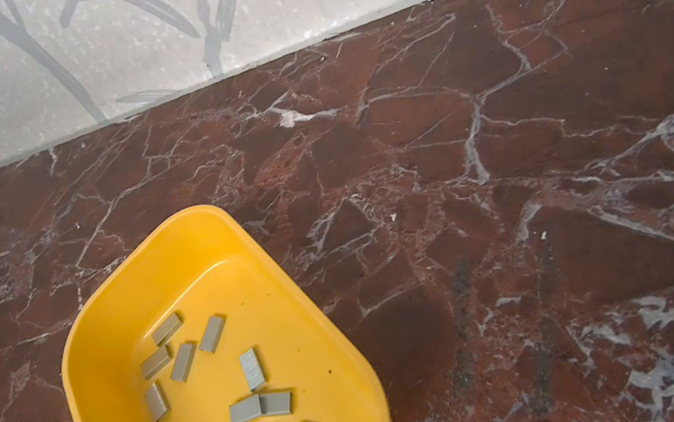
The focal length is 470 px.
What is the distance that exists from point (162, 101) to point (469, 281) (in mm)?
471

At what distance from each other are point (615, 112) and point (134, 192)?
1.503 ft

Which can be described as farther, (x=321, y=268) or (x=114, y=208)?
(x=114, y=208)

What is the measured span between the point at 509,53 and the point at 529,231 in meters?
0.17

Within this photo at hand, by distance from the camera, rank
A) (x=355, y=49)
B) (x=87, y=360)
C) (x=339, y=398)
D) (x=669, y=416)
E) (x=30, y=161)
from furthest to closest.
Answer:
(x=30, y=161) → (x=355, y=49) → (x=87, y=360) → (x=339, y=398) → (x=669, y=416)

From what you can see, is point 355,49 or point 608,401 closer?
point 608,401

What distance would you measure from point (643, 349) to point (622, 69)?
19.8 centimetres

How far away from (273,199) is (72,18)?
35.5cm

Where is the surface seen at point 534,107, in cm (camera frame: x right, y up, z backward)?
(14.9, 7.7, -38.7)

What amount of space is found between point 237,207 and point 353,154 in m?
0.12

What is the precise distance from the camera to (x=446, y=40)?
459mm

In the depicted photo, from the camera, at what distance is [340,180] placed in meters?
0.42

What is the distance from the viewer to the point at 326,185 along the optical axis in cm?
41.9

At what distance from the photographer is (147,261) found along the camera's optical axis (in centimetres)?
37.0

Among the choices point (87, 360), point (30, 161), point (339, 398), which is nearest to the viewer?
point (339, 398)

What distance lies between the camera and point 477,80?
42.1cm

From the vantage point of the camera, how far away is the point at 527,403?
0.948ft

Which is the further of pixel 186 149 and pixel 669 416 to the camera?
pixel 186 149

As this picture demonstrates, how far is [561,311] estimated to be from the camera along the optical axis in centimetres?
30.7

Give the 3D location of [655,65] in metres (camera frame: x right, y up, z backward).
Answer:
(0.226, 0.100, -0.370)

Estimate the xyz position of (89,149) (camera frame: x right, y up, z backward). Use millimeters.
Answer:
(-341, 78, -597)

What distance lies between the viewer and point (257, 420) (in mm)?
328

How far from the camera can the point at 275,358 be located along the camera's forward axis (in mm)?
347
